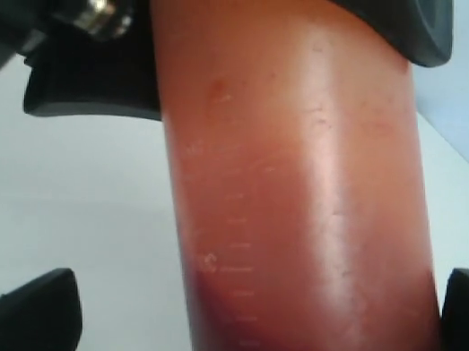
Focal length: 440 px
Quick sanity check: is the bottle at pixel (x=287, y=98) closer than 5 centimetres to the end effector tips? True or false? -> False.
